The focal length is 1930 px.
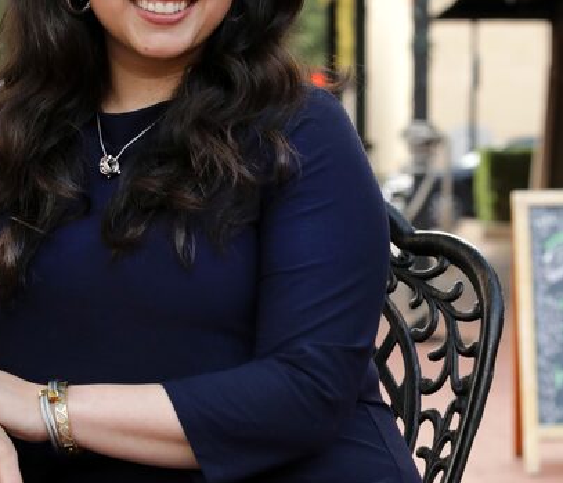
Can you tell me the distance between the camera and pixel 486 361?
2975mm

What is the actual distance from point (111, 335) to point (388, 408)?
43 centimetres

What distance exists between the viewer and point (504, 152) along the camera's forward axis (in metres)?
32.4

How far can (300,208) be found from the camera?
262 cm

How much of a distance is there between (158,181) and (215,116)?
0.15 meters

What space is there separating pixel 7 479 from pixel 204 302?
1.17 ft

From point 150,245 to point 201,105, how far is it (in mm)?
244

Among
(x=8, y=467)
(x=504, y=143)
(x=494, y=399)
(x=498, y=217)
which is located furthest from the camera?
(x=504, y=143)

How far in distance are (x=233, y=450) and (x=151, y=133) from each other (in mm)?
511

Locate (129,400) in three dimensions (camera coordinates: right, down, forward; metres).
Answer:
(-0.20, 0.21, 2.52)

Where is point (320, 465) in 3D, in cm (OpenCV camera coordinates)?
(5, 30, 260)

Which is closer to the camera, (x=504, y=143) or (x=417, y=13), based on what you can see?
(x=417, y=13)

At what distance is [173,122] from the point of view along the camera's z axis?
2.72 metres

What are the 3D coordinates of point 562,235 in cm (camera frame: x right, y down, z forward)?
(117, -2, 803)

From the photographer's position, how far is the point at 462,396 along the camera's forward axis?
3.09 metres

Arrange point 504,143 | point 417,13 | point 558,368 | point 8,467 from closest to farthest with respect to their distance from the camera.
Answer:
point 8,467 < point 558,368 < point 417,13 < point 504,143

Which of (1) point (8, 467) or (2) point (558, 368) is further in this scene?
(2) point (558, 368)

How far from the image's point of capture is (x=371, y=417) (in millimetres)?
2691

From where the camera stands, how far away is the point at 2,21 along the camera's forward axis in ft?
9.85

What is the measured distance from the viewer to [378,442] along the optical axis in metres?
2.67

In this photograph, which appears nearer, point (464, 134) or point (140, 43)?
point (140, 43)

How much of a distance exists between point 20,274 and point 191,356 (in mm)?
261

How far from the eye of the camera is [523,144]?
4292 cm
